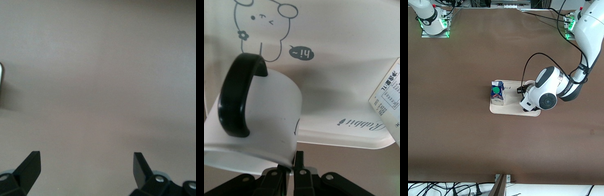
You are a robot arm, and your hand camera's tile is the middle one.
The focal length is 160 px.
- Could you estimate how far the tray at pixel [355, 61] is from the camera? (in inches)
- 7.5 inches
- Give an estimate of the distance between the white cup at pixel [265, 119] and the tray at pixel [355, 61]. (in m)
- 0.130 meters
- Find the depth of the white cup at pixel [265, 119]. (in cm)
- 12.0 centimeters
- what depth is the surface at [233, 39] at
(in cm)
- 16.6 centimeters
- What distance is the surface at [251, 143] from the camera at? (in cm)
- 10.8 centimeters
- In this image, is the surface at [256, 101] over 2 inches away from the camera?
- yep
